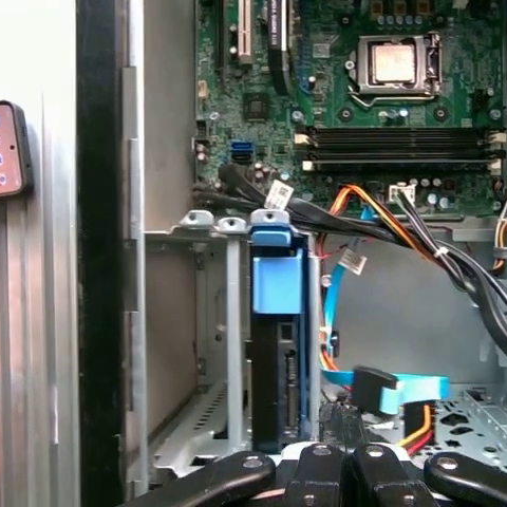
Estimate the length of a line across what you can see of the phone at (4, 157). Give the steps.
Physical size ≈ 8.0 cm
Endpoints: (4, 100), (4, 198)
Size in pixels = 198 − 100 = 98 px
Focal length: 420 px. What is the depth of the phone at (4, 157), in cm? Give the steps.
Distance = focal length × physical size / size in pixels = 420 × 8.0 / 98 = 34.3 cm
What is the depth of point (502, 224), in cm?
31.5
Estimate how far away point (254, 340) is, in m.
0.20
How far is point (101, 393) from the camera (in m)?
0.18
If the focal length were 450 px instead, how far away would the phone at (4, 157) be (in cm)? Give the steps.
Distance = focal length × physical size / size in pixels = 450 × 8.0 / 98 = 36.7 cm
